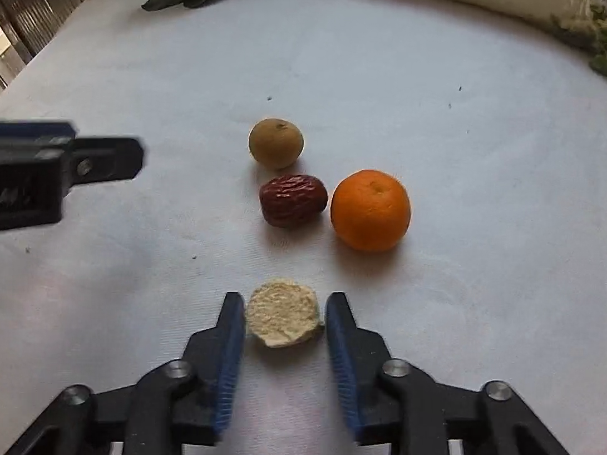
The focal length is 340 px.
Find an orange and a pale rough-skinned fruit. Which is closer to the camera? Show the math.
Orange: at (370, 204), depth ≈ 12.0 cm
Pale rough-skinned fruit: at (274, 142), depth ≈ 15.0 cm
Depths: 12.0 < 15.0
Closer to the camera: orange
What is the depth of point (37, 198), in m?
0.07
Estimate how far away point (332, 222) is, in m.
0.13
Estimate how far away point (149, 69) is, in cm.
24.0
